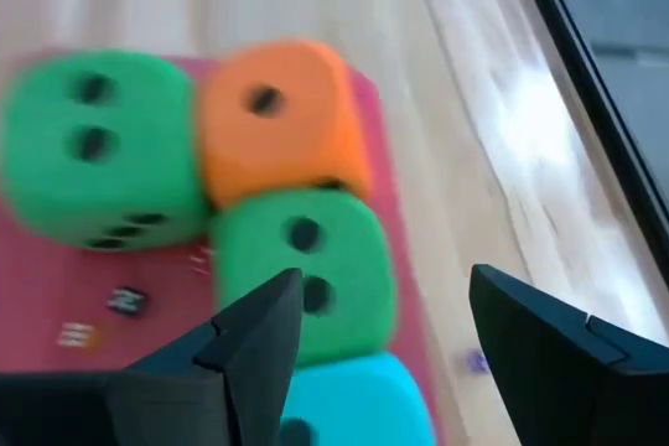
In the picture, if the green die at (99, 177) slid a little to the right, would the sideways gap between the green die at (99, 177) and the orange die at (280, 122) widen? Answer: no
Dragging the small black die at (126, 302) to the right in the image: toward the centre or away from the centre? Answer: toward the centre
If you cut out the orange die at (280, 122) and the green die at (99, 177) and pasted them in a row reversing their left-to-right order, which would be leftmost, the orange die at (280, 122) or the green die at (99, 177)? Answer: the orange die
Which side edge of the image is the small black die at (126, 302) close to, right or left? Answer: left
